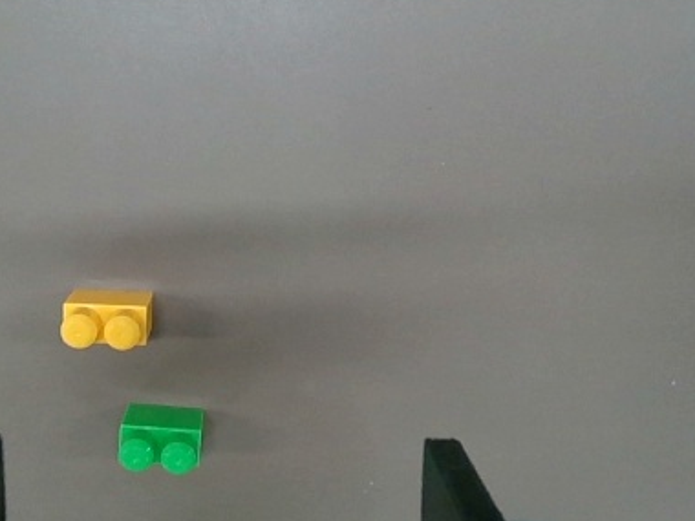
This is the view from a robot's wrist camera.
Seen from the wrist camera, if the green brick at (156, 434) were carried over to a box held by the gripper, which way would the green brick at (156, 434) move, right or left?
right
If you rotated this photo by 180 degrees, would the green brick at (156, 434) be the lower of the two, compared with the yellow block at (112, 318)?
no
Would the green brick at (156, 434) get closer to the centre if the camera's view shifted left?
yes
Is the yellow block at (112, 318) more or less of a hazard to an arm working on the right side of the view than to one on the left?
less
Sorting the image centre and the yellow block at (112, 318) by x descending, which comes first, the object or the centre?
the centre
